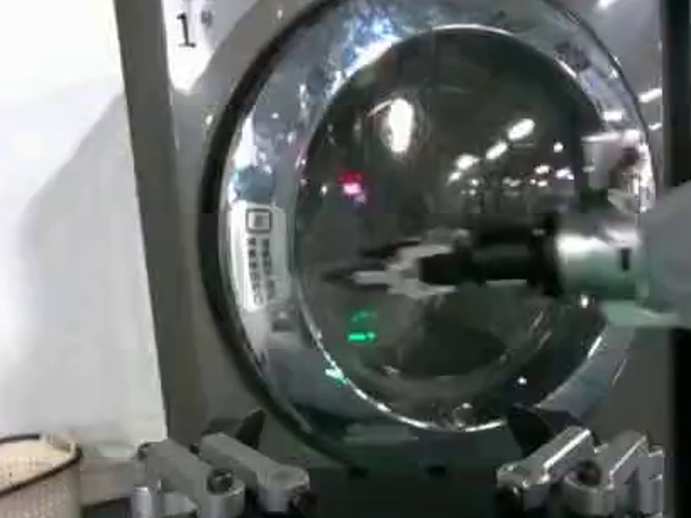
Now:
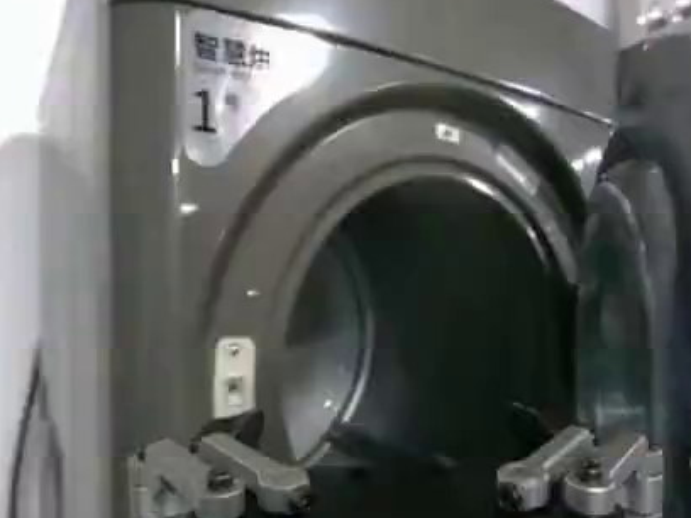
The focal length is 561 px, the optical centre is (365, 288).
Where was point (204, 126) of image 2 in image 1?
[185, 42]
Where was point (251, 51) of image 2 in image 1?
out of view
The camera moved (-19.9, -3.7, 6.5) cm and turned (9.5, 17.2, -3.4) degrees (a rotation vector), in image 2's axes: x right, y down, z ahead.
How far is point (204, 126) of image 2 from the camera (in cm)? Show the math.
Same point in image 1: (185, 42)
Lens distortion: small
Corrected for the turn = (185, 42) rotated by (-9.5, -17.2, 3.4) degrees = (7, 103)
Parallax in x = 7 - 204 = -197 px
Pixels from centre = 7 - 365 = -358 px
Depth = (focal length × move right - pixels from centre × move ahead) / parallax = (561 × (-19.9) - (-358) × 6.5) / (-197) = (-11163.9 - (-2327)) / (-197) = -8836.9 / (-197) = 44.9 cm
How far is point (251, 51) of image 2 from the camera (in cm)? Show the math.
Same point in image 1: out of view, so can't triangulate
Depth by eye ≈ 46.4 cm
